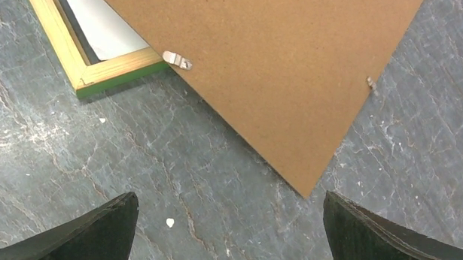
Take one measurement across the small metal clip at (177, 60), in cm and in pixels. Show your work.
Actual size ≈ 2.2 cm
Edges: (162, 54), (191, 66)
Apparent size = √((191 - 162)² + (66 - 54)²) = 31 px
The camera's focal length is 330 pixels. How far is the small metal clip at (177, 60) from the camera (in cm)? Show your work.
Depth = focal length × actual size / apparent size = 330 × 2.2 / 31 = 23.4 cm
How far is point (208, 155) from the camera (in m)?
0.28
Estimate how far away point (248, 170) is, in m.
0.29
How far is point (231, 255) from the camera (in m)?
0.27
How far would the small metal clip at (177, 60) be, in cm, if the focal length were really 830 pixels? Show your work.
Depth = focal length × actual size / apparent size = 830 × 2.2 / 31 = 58.9 cm
